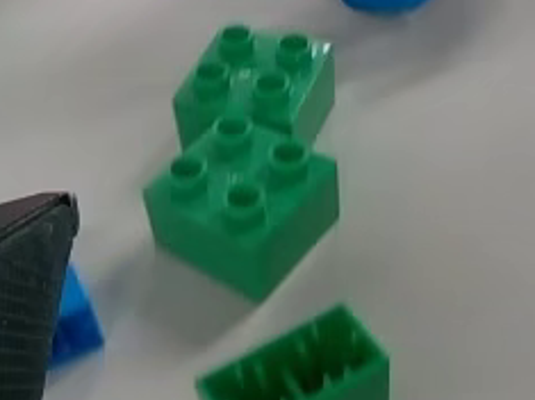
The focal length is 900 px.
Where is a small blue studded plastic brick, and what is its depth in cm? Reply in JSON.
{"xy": [76, 335], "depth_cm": 18.9}
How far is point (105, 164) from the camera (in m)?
0.237
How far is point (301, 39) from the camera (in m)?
0.230
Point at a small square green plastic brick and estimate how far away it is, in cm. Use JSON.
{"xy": [294, 398], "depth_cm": 16.3}
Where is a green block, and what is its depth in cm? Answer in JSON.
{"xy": [242, 203], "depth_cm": 19.6}
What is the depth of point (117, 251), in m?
0.215
